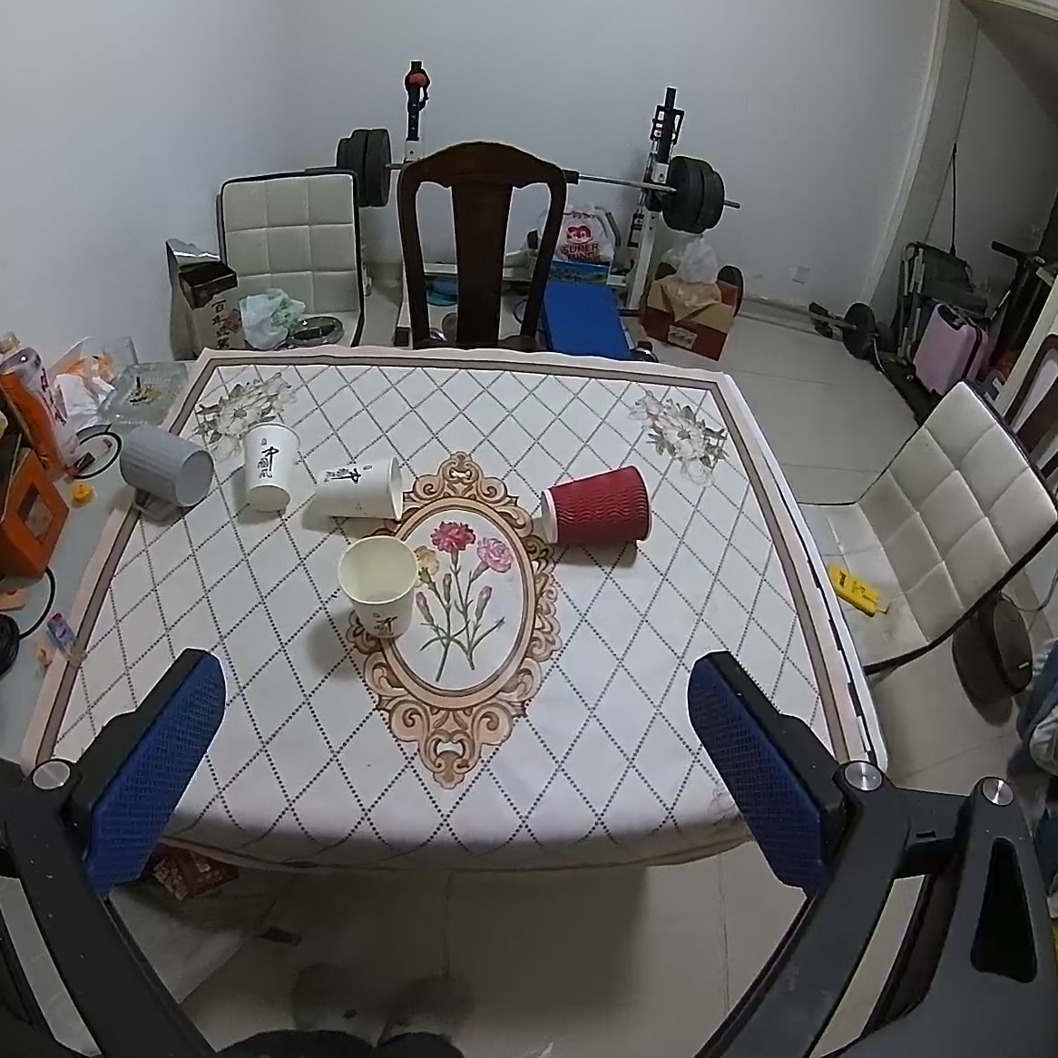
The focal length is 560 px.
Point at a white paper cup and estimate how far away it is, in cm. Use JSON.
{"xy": [376, 568], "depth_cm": 52.0}
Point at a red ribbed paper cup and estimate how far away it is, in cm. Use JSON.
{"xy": [597, 511], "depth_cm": 58.9}
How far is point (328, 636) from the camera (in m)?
0.548
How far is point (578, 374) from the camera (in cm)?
86.0
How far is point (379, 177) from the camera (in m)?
1.891
